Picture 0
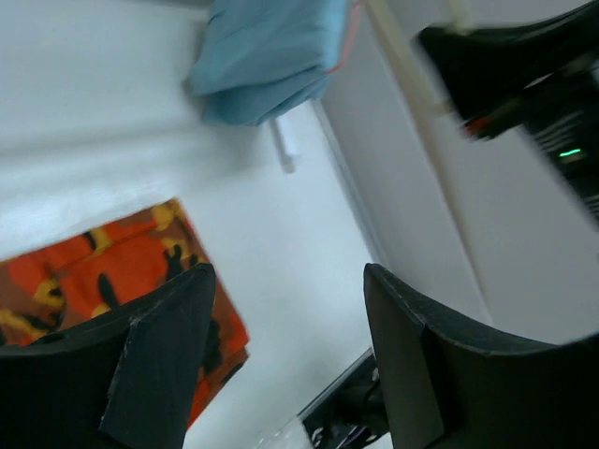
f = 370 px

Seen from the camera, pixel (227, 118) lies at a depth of 59 cm.
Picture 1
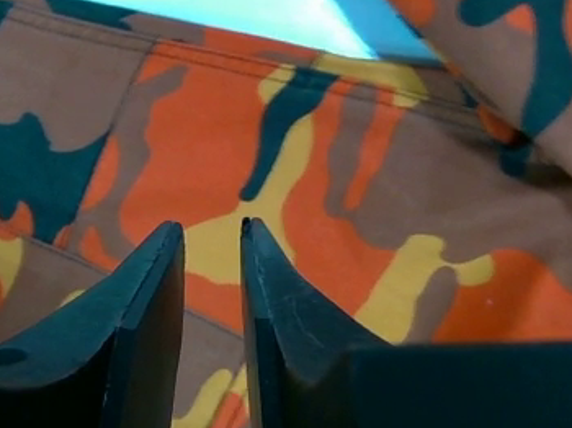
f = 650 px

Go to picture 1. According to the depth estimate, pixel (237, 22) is 30 cm from the camera.
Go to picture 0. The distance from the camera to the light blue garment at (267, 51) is 47 cm.
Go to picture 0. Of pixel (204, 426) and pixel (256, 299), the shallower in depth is pixel (204, 426).
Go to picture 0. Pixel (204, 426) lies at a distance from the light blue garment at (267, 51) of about 50 cm.
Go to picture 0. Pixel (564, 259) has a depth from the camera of 66 cm.
